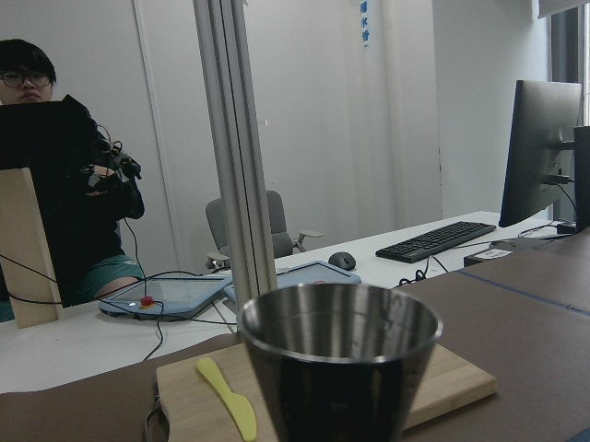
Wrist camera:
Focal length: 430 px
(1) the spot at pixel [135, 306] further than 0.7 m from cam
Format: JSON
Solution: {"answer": true}
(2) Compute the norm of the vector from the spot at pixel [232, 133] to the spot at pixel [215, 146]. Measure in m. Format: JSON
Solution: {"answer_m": 0.03}
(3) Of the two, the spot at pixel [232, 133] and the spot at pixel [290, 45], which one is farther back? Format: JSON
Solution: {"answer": "spot at pixel [290, 45]"}
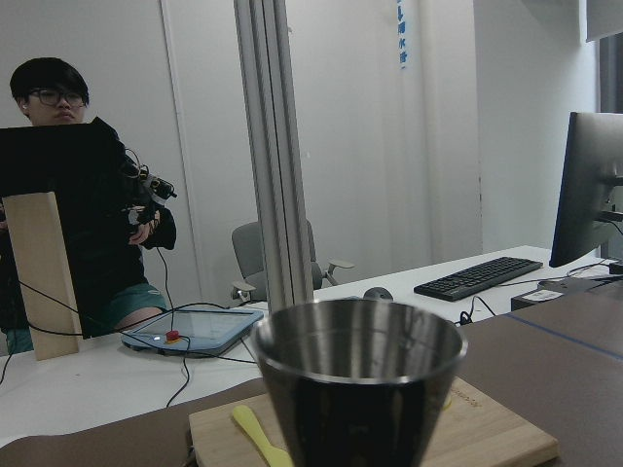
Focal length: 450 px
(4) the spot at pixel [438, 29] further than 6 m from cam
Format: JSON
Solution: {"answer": false}
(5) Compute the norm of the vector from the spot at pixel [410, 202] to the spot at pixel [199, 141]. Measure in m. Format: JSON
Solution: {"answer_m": 1.30}
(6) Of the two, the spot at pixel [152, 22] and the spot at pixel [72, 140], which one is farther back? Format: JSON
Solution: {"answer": "spot at pixel [152, 22]"}
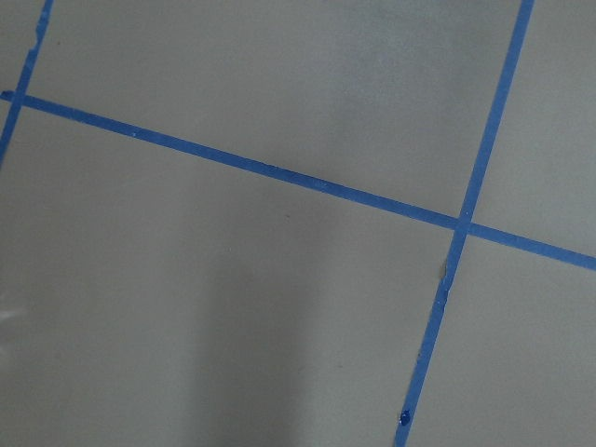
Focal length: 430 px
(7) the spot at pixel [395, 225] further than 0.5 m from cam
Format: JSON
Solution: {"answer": false}
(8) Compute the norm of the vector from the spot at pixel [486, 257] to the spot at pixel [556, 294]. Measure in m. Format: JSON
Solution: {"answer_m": 0.06}
